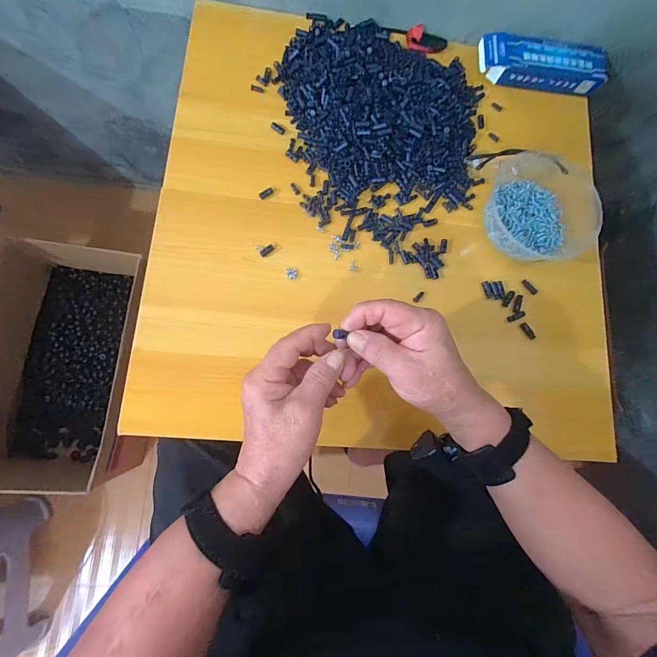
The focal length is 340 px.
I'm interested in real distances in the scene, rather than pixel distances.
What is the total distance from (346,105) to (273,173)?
0.411 feet

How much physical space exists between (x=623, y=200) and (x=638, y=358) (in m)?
0.36

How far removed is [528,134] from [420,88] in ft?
0.56

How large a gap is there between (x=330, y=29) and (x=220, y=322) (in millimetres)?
445

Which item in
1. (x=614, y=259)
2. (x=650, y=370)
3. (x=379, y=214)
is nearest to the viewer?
(x=379, y=214)

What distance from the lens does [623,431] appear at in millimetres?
767

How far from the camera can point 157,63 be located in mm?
575

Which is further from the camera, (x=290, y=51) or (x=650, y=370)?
(x=650, y=370)

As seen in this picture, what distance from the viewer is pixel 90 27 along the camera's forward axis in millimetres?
523

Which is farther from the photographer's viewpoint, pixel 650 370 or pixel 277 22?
pixel 650 370

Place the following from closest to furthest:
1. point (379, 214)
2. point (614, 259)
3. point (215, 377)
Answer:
point (215, 377) → point (379, 214) → point (614, 259)

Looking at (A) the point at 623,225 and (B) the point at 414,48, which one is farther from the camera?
(A) the point at 623,225

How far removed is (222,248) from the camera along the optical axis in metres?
0.41

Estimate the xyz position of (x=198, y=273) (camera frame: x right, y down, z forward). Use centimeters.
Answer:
(-15.5, -6.6, 40.2)

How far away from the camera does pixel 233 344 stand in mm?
397

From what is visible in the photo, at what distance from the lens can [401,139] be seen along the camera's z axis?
0.43 metres

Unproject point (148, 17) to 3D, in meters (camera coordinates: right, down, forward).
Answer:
(-0.273, -0.472, 0.508)

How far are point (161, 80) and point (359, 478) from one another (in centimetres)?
95.3

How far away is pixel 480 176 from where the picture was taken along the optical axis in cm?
45.7

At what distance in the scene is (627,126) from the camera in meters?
0.70

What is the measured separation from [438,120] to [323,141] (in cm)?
15.1

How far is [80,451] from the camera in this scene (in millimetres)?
812

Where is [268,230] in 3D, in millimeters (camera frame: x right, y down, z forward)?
(-76, -124, 423)
